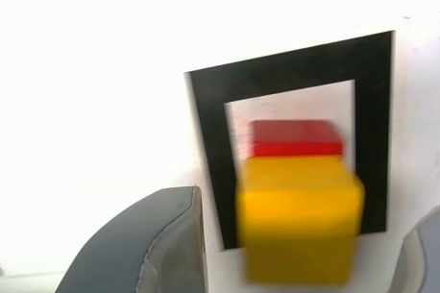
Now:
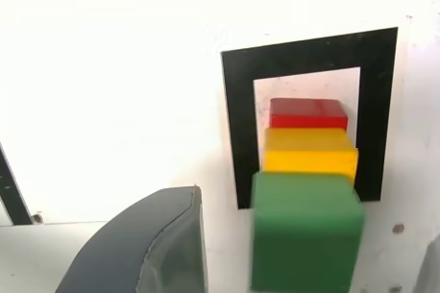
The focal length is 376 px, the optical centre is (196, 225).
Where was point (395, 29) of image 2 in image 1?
[390, 33]
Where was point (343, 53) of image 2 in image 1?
[331, 64]
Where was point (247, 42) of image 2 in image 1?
[217, 59]
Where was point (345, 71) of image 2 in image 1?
[335, 86]
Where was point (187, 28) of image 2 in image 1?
[146, 46]
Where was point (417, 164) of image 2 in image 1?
[427, 186]
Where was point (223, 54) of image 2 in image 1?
[191, 74]
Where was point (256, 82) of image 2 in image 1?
[230, 104]
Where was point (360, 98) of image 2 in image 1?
[356, 114]
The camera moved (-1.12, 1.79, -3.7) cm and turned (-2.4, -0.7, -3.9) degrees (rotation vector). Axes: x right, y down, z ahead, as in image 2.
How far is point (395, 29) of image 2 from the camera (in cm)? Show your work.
In image 1: (390, 33)
Lens distortion: small
Corrected for the turn = (390, 33) rotated by (2.4, 0.7, 3.9) degrees = (414, 26)
Parallax in x = 414 - 395 = 19 px
Pixels from centre = 414 - 196 = 218 px
Depth = (focal length · move right - pixels from centre · move ahead) / parallax = (376 · (-1.12) - 218 · (-3.7)) / 19 = (-421.12 - (-806.6)) / 19 = 385.48 / 19 = 20.3 cm
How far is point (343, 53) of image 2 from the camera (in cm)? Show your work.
In image 1: (331, 64)
Lens distortion: small
Corrected for the turn = (331, 64) rotated by (2.4, 0.7, 3.9) degrees = (350, 54)
Parallax in x = 350 - 343 = 7 px, too small to triangulate
Depth by eye ≈ 21.3 cm
